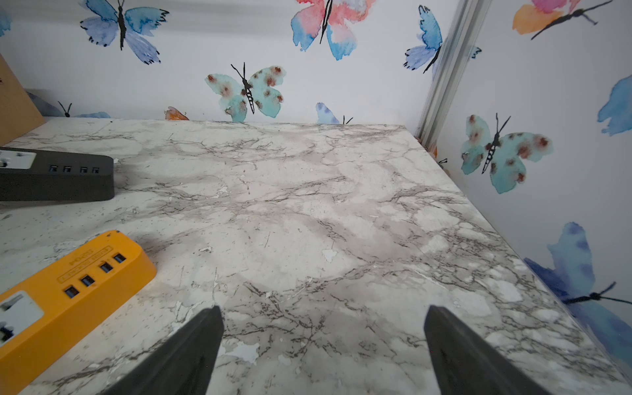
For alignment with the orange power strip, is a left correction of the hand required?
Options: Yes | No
Yes
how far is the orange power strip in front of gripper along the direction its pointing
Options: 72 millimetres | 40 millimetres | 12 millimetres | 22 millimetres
40 millimetres
